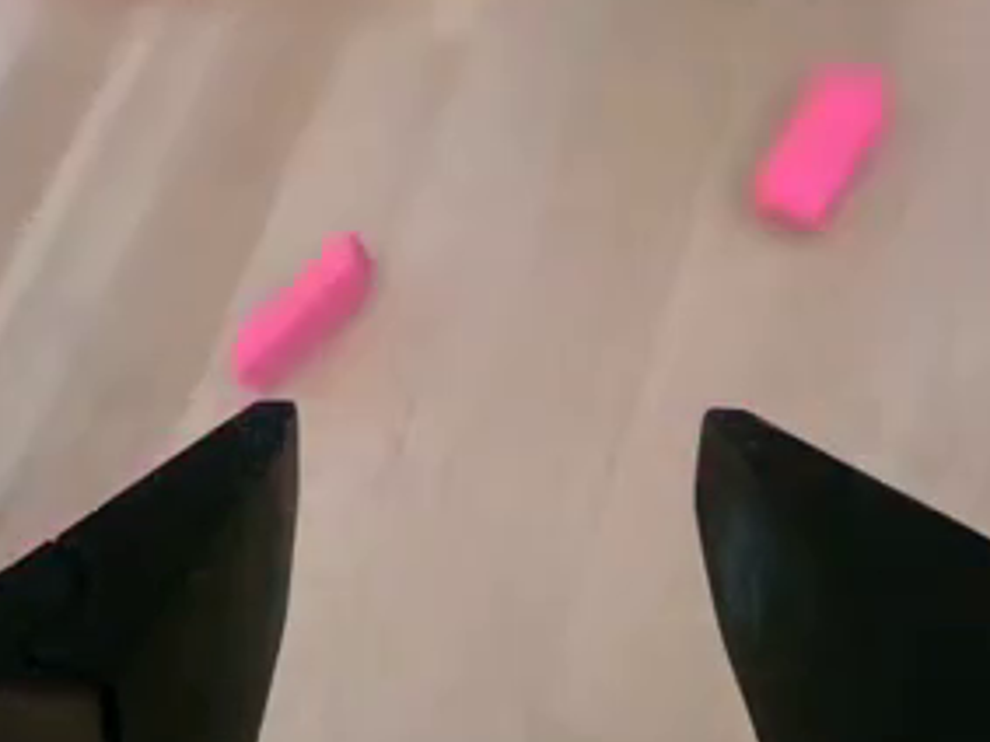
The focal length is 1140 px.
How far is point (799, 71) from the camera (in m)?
0.369
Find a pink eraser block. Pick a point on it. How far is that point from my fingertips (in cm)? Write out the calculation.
Where the fingertips would meet: pixel (493, 456), depth ≈ 11.0 cm
Pink eraser block: pixel (320, 299), depth ≈ 36.2 cm
Ahead = object depth − fingertip depth = 36.2 − 11.0 = 25.2 cm
Right of the fingertips ≈ -3.2 cm
Down from the fingertips ≈ -0.6 cm
Total distance = √(ahead² + right² + down²) = √(25.2² + (-3.2)² + (-0.6)²) = 25.4 cm
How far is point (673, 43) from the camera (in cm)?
38.6
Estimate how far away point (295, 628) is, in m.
0.332
